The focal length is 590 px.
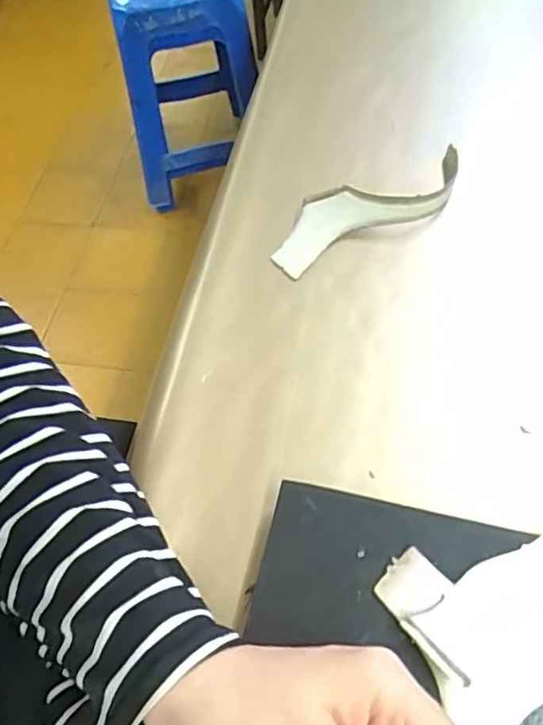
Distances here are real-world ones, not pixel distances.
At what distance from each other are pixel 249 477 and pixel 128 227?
1.15 m

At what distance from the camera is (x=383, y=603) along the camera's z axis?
0.27 metres

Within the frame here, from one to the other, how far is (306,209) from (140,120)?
38.47 inches

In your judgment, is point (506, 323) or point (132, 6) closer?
point (506, 323)

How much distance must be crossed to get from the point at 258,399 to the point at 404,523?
11.6cm

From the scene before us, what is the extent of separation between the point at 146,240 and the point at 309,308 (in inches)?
40.81

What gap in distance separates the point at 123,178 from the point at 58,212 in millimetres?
199

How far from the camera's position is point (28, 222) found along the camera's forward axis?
4.888 feet

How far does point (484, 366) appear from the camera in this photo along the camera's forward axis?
14.19 inches

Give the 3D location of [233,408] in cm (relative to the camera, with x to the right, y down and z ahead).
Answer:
(-2.3, 2.8, 35.8)

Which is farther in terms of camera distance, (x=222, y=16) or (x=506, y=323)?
(x=222, y=16)

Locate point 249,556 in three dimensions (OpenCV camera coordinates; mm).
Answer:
(-12, 101, 312)

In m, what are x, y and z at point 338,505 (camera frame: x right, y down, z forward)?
(0.034, 0.072, 0.299)

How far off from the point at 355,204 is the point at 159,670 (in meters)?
0.32

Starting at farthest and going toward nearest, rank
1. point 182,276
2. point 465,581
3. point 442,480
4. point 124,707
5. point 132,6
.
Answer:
1. point 182,276
2. point 132,6
3. point 442,480
4. point 465,581
5. point 124,707

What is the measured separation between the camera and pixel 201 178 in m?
1.42

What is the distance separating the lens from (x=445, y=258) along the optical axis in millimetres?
411

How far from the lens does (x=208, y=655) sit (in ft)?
0.73

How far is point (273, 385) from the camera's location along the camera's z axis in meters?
0.36

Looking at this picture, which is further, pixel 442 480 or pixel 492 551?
pixel 442 480

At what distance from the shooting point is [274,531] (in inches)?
11.68

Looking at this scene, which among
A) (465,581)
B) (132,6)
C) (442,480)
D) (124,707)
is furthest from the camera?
(132,6)

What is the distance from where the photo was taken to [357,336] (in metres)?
0.38
